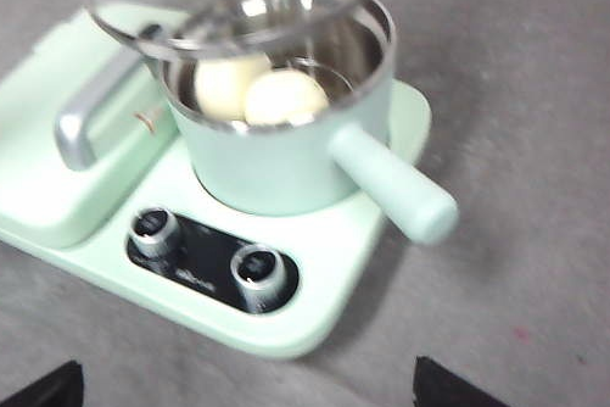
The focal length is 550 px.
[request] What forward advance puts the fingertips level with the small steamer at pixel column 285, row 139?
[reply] 0.23 m
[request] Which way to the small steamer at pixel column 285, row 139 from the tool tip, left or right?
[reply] right
